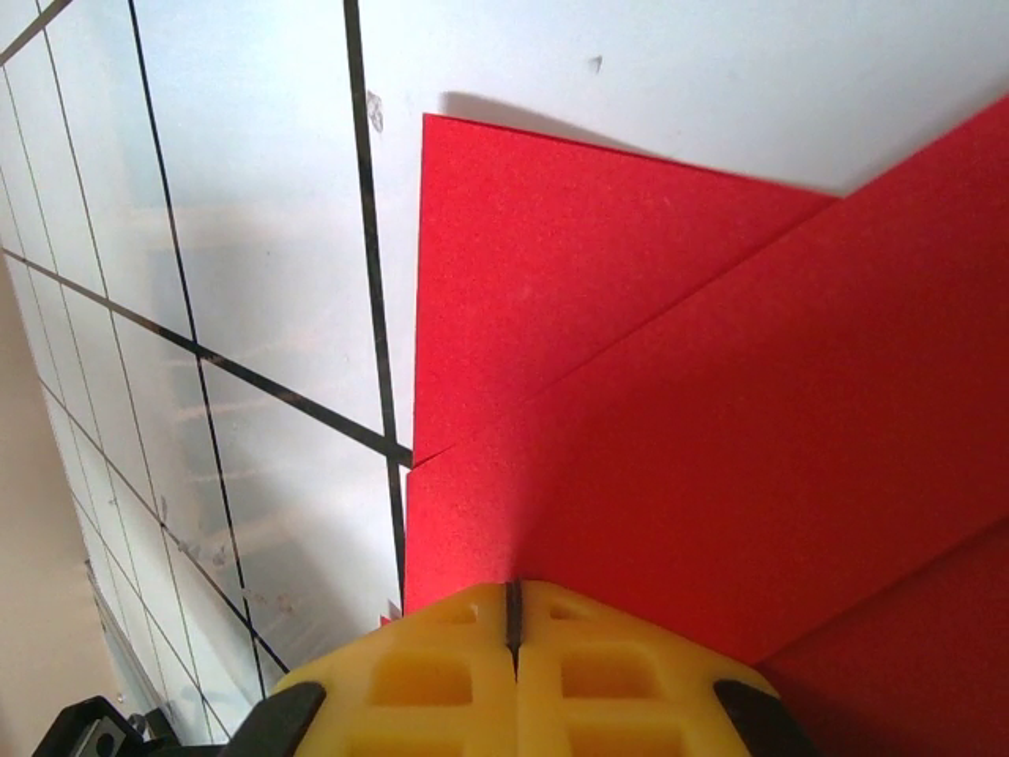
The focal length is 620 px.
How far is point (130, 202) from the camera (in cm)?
19.4
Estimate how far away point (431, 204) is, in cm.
8.6
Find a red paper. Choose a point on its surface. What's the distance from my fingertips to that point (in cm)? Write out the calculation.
Where the fingertips would meet: pixel (517, 615), depth ≈ 9.3 cm
Red paper: pixel (793, 440), depth ≈ 5.9 cm
Forward = object depth − fingertip depth = 5.9 − 9.3 = -3.4 cm
Right of the fingertips ≈ 2.6 cm
Down from the fingertips ≈ -2.9 cm
Straight-line distance = √(forward² + right² + down²) = √((-3.4)² + 2.6² + (-2.9)²) = 5.2 cm
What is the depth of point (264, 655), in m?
0.210
